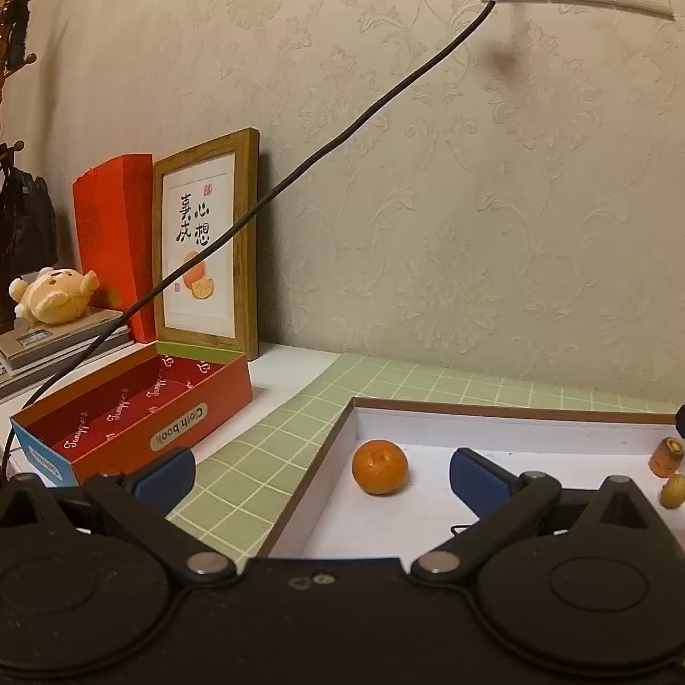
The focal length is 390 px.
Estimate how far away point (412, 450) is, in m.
0.348
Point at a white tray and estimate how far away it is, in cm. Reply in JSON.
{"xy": [503, 414], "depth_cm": 31.7}
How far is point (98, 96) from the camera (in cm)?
72.5
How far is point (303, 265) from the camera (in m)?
0.590
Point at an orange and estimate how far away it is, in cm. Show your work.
Position in the image: (380, 467)
Endpoints: (351, 468), (409, 468)
Size in pixels = 409 - 351 = 58 px
Real size ≈ 4.5 cm
Distance from the camera = focal length · real size / size in pixels = 390 · 4.5 / 58 = 30.3 cm
